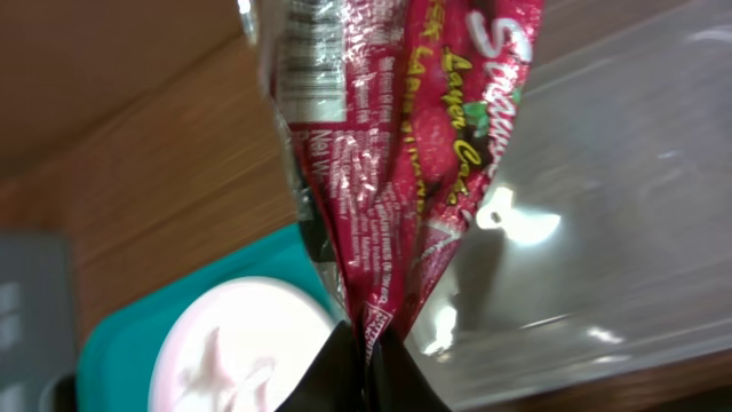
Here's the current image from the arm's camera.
the teal tray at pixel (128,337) z-depth: 37.0 centimeters.
lateral gap from the fingertips to the teal tray: Left by 23.7 centimeters.
